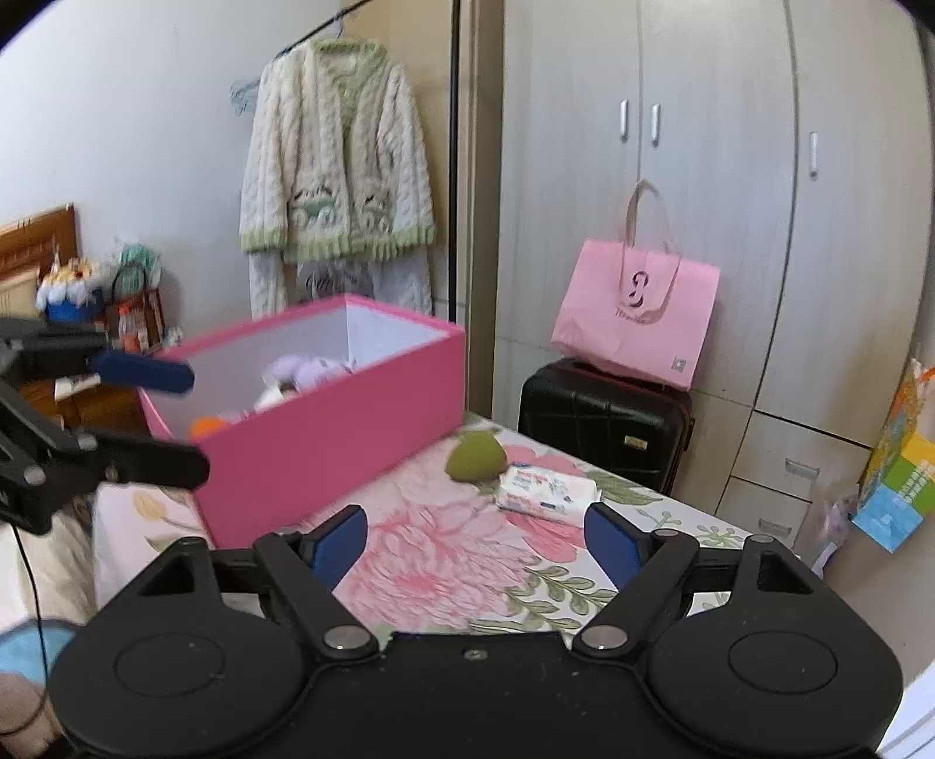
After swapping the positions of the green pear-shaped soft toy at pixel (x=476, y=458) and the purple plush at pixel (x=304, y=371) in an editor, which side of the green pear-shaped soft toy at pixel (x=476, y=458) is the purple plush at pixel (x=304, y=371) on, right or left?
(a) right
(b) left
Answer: a
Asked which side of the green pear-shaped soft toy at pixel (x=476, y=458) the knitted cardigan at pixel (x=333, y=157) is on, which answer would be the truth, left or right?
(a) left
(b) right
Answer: a
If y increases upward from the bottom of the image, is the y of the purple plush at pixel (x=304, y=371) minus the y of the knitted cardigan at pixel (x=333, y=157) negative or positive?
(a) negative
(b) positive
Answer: a
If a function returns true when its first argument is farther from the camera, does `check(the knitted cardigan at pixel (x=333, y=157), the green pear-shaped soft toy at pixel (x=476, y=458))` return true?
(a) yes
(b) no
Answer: a
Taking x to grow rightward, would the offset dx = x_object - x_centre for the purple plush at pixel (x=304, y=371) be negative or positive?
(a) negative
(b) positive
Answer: a
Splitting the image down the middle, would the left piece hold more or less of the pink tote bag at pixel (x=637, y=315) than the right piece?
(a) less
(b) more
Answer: a
